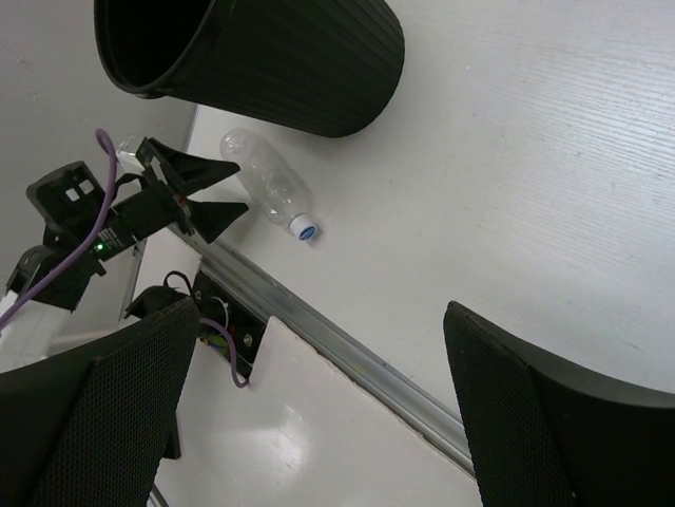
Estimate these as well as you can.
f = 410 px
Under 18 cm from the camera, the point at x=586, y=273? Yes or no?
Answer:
no
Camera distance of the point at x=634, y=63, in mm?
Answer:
358 mm
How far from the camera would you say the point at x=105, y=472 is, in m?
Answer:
0.091 m
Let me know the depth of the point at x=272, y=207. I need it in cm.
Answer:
58.2 cm
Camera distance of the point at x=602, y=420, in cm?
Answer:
6.1 cm
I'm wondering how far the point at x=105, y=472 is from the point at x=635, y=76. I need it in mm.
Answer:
460 mm
